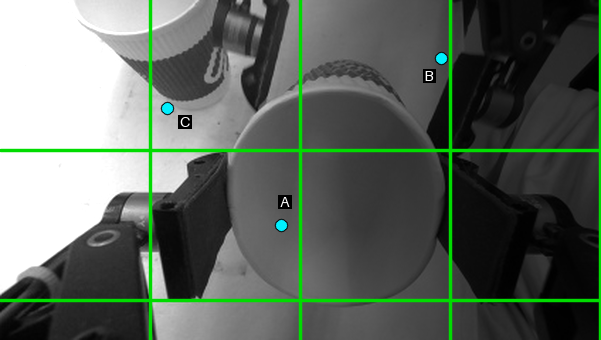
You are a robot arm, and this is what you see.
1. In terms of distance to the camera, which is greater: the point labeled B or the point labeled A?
point labeled B
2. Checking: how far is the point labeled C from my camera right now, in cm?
24.7
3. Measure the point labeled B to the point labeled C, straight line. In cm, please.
23.0
